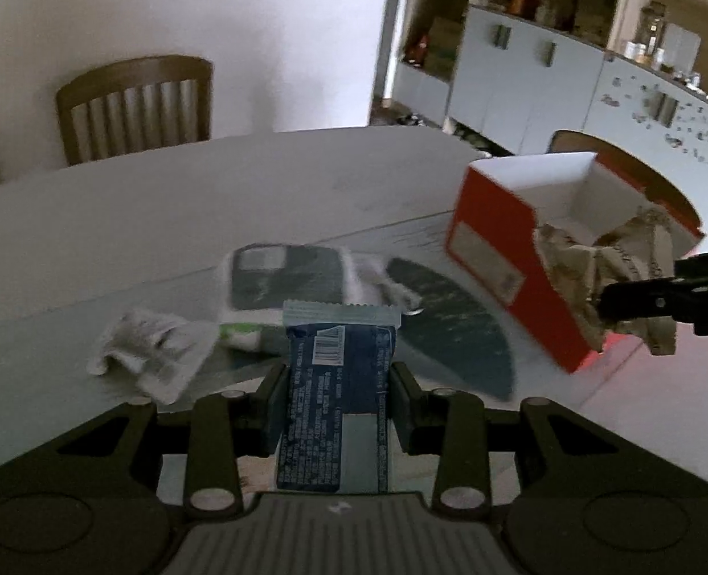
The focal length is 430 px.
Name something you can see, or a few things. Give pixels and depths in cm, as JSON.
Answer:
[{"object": "red box", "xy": [508, 263], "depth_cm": 39.3}, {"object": "blue snack packet", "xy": [334, 377], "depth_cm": 14.3}, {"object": "wrapper", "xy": [602, 280], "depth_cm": 20.3}]

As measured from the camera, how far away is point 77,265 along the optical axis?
0.368 m

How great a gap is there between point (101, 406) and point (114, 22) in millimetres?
1054

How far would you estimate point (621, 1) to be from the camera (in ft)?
4.574

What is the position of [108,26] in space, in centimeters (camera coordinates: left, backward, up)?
(63.5, -82.6, 67.9)

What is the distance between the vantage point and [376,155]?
2.098 ft

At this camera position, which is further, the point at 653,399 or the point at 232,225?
the point at 232,225

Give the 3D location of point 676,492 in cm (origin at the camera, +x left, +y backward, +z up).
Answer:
(-5.6, -5.1, -3.5)

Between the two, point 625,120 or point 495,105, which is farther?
point 495,105

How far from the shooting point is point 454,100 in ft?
8.342

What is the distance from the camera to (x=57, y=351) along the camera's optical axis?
0.290 m

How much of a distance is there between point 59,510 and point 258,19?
51.23 inches

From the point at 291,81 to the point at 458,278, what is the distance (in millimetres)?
1065

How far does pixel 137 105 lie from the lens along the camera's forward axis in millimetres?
982

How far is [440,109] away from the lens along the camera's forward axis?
105.34 inches

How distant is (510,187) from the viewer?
0.459 meters

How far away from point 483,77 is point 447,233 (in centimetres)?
224.3

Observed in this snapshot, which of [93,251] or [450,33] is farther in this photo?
[450,33]
